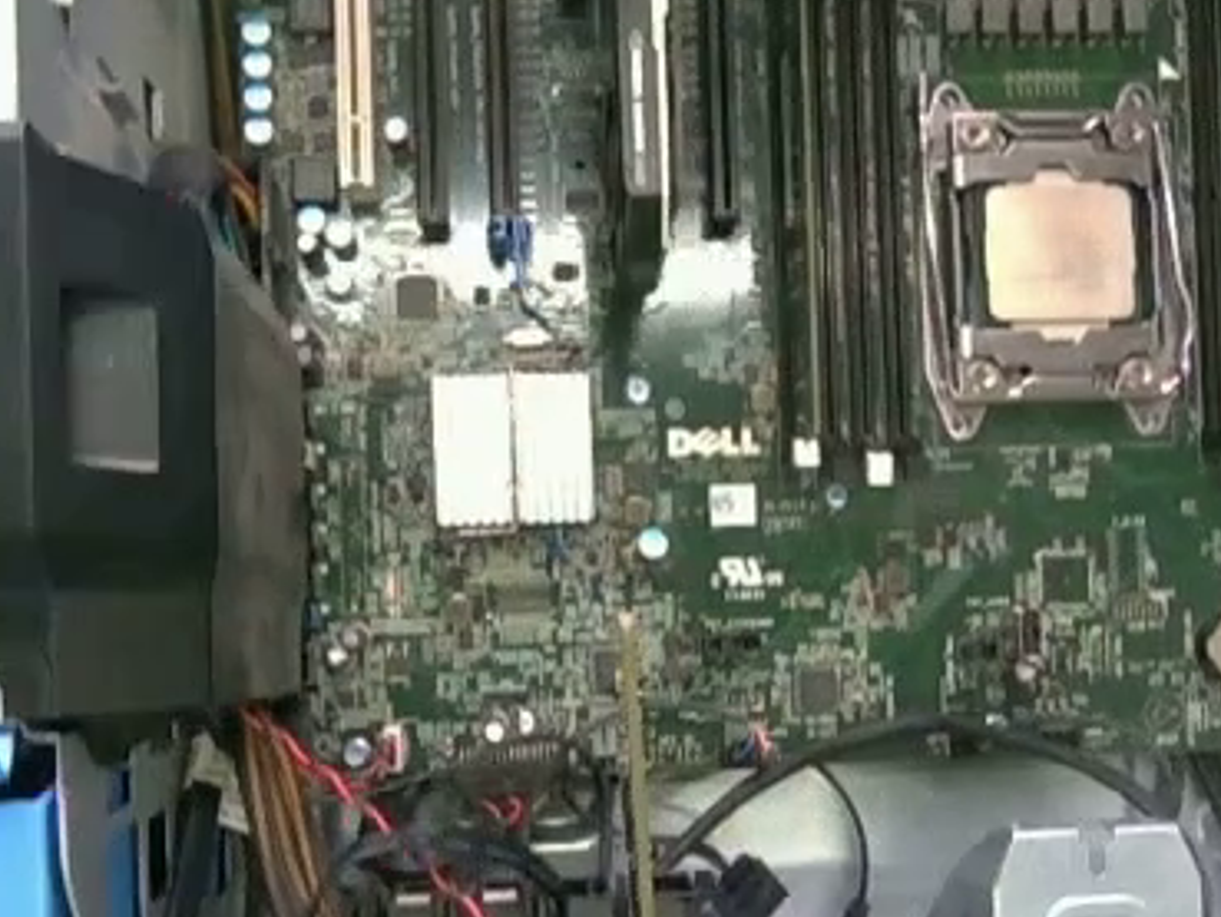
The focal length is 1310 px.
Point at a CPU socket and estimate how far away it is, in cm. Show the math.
Position in the image: (1057, 292)
Opposite edges: (1058, 114), (1058, 402)
Span in the image = 402 − 114 = 288 px
Actual span ≈ 8.3 cm
Distance from the camera = focal length × actual span / span in the image = 1310 × 8.3 / 288 = 37.8 cm
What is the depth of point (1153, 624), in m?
0.381
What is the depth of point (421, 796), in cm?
37.1
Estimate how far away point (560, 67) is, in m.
0.372
